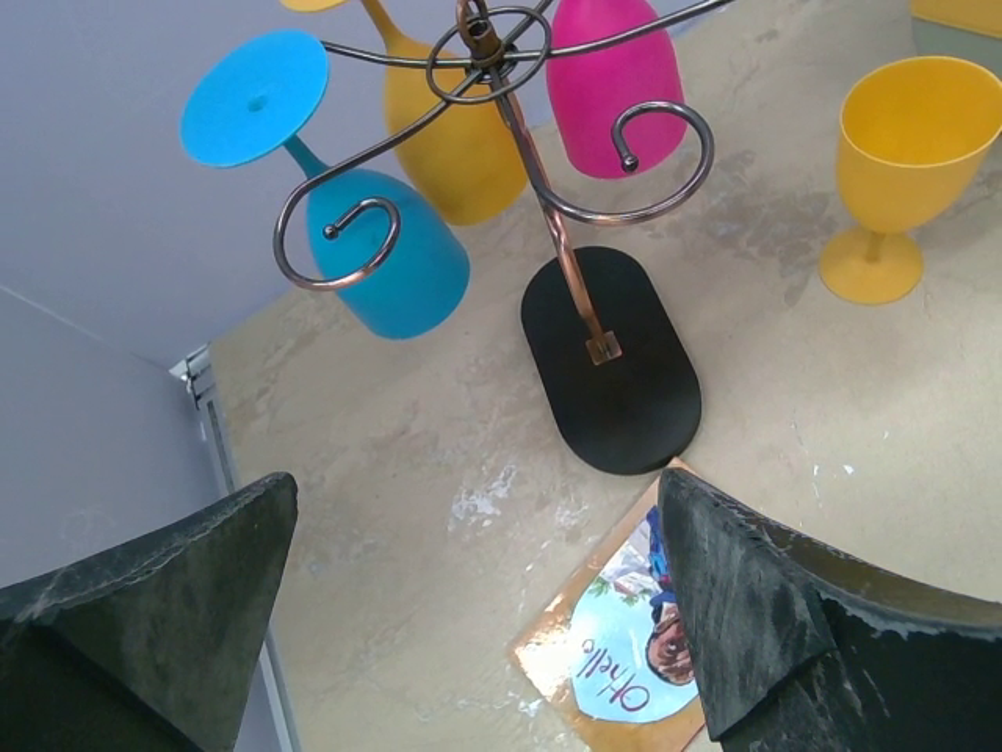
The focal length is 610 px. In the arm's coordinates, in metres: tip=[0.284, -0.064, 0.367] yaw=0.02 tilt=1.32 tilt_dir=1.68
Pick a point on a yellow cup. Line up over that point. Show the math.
Yellow cup: pixel (924, 118)
Going straight down, the gripper lands at: (654, 621)
Offset right in the image ≈ 0.222 m
Offset up in the image ≈ 0.283 m
Image right, in the arm's axes = (cos(yaw), sin(yaw)) = (cos(0.02), sin(0.02)) = (1.000, 0.020)
Image up, in the arm's axes = (-sin(yaw), cos(yaw)) = (-0.020, 1.000)
Move = offset right × image right + offset up × image up = 0.222 × (1.000, 0.020) + 0.283 × (-0.020, 1.000) = (0.216, 0.287) m
Target = tip + move = (0.284, -0.064) + (0.216, 0.287) = (0.500, 0.223) m
Length of the move = √(0.216² + 0.287²) = 0.359 m
Lined up before the move (within 0.02 m)? 0.359 ≥ 0.02, so no
